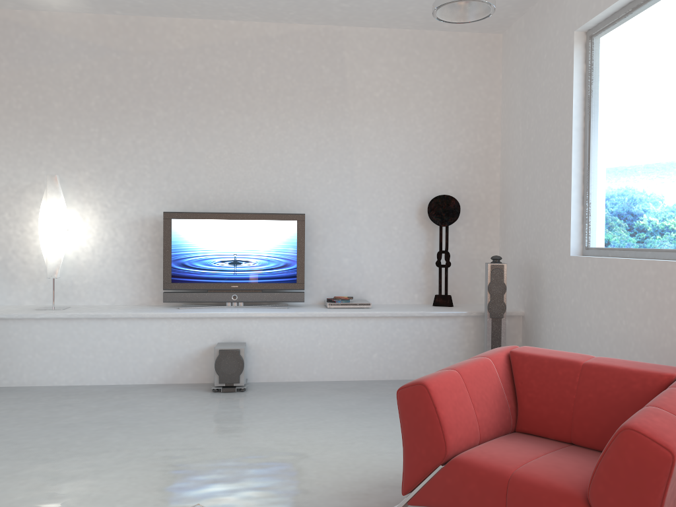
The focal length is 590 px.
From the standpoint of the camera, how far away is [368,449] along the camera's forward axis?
12.0ft

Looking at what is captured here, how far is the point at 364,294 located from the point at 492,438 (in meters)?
3.35

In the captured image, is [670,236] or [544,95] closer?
[670,236]

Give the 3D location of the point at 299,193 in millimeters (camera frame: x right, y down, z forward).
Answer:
(-394, -610, 5976)

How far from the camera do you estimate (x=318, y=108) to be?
5.98m

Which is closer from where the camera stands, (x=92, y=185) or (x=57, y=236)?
(x=57, y=236)

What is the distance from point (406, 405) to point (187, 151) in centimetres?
406

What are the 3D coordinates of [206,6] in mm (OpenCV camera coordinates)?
(-1233, -2326, 5508)

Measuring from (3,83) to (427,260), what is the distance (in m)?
4.52

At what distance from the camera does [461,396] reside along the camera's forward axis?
2.69 metres

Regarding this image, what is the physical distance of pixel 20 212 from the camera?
5681 mm

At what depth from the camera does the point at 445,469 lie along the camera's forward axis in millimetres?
2506

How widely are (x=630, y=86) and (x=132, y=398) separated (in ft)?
14.7

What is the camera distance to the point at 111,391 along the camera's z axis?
502 cm

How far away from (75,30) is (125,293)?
2.61 meters

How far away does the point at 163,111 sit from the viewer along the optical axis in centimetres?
581

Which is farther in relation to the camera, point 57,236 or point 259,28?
point 259,28

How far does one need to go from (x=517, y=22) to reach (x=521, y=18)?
0.30ft

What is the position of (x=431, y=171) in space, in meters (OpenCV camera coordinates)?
(0.98, -0.86, 6.12)

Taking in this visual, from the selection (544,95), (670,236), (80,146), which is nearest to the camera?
(670,236)

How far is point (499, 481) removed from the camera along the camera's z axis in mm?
2318

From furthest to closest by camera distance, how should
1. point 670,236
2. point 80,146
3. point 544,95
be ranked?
point 80,146
point 544,95
point 670,236

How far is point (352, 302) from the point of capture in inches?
225
